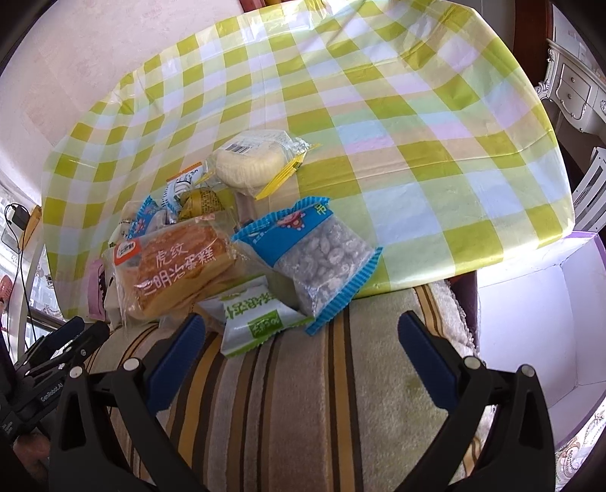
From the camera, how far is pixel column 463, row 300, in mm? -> About 168 millimeters
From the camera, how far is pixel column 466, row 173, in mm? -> About 185 millimeters
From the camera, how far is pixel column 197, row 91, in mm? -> About 402 millimeters
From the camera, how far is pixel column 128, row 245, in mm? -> About 142 millimeters
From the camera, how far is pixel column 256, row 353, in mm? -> About 133 millimeters
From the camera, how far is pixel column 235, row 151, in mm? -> About 201 millimeters
